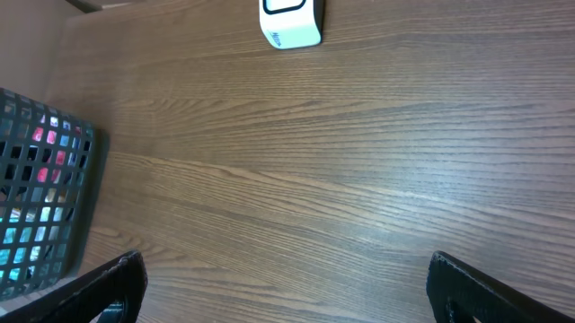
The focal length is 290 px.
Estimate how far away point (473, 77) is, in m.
0.361
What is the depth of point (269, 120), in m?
0.481
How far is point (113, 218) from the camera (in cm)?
60.5
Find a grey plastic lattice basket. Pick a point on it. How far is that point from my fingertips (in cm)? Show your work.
Where the fingertips would meet: at (284, 267), depth ~ 9.5 cm
Grey plastic lattice basket: at (52, 144), depth ~ 52.4 cm
Forward = object depth - fingertip depth = 52.4 - 9.5 = 42.9 cm
Right of the fingertips ~ -42.2 cm
Down from the fingertips ~ -6.3 cm
Straight-line distance = sqrt(forward**2 + right**2 + down**2) = sqrt(42.9**2 + (-42.2)**2 + (-6.3)**2) = 60.5 cm
